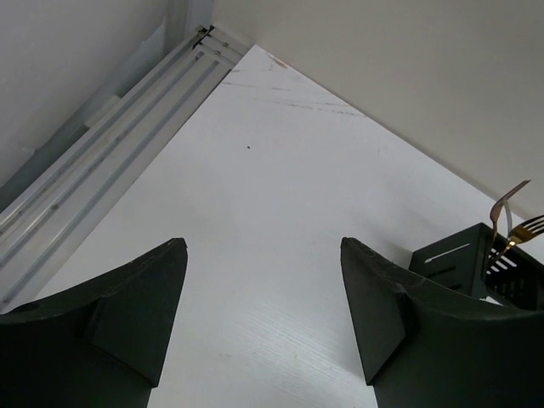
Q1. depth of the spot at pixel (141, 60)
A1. 24.5 inches.

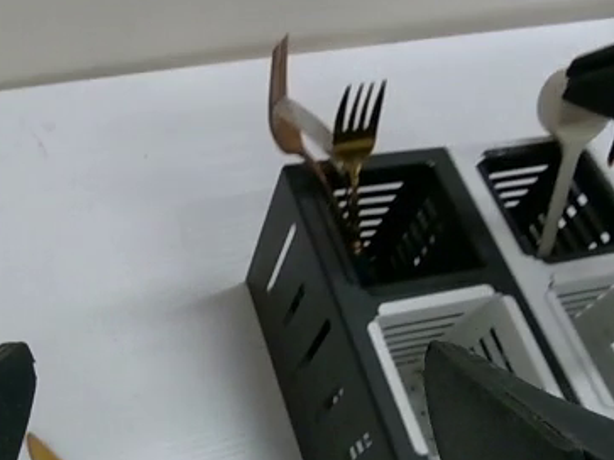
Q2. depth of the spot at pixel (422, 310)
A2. 13.4 inches.

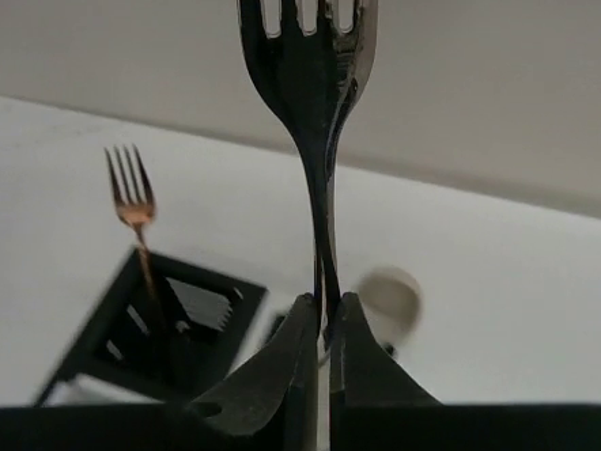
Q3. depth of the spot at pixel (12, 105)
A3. 26.7 inches.

